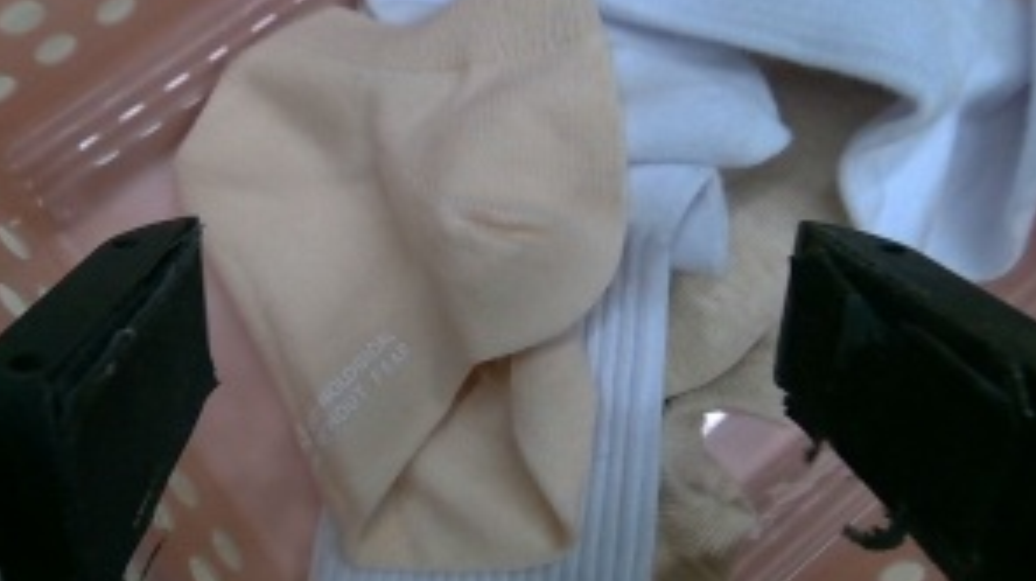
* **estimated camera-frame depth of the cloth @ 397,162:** 148 millimetres
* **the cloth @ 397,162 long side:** 114 millimetres
